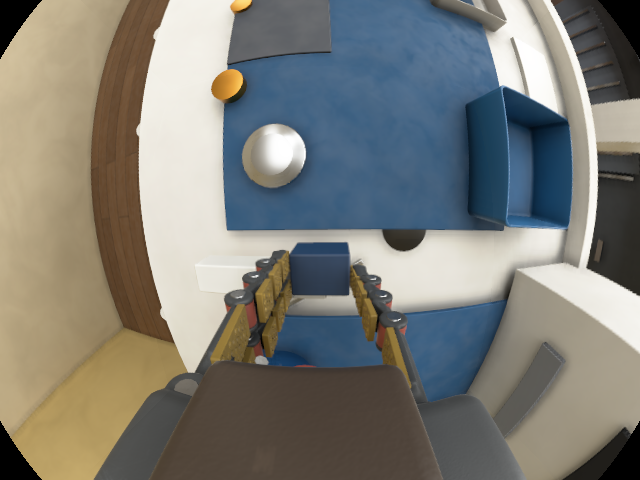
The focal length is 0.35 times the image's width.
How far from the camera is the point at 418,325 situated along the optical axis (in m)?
0.286

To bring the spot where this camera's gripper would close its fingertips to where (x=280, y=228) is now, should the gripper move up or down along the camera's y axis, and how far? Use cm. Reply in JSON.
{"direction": "up", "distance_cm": 4.8}

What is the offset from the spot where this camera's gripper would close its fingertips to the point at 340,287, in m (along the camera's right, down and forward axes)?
(0.017, 0.005, 0.015)

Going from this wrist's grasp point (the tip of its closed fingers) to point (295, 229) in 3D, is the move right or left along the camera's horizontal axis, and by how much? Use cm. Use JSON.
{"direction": "left", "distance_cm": 2.9}

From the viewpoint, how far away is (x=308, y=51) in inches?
8.13

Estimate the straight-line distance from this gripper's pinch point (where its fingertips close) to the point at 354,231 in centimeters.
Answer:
12.7

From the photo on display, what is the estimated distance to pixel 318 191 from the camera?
0.254m

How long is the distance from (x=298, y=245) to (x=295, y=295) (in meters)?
0.046

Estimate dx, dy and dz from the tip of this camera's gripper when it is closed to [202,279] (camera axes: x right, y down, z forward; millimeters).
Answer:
(-116, 5, 30)

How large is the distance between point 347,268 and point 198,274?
0.144 m

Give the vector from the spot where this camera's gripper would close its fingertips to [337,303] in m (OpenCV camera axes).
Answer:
(0.025, 0.055, 0.137)

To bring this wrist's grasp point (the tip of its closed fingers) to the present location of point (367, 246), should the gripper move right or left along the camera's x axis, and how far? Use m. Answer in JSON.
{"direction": "right", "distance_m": 0.061}

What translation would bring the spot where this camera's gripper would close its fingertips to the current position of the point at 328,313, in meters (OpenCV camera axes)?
(0.013, 0.071, 0.141)

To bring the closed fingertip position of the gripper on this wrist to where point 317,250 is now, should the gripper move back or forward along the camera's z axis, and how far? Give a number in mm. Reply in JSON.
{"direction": "forward", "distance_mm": 19}

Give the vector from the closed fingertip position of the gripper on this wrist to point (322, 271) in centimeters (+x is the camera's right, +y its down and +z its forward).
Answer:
(0.2, -0.9, 1.3)

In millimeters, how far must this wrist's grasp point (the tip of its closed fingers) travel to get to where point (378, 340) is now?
71

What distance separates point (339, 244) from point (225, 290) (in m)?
0.117

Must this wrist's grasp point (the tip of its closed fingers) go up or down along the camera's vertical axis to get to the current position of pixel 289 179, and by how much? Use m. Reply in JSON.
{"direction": "up", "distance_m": 0.102}

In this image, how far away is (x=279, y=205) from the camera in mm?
260

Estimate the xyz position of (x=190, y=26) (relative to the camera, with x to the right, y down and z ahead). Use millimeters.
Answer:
(-218, -359, 200)
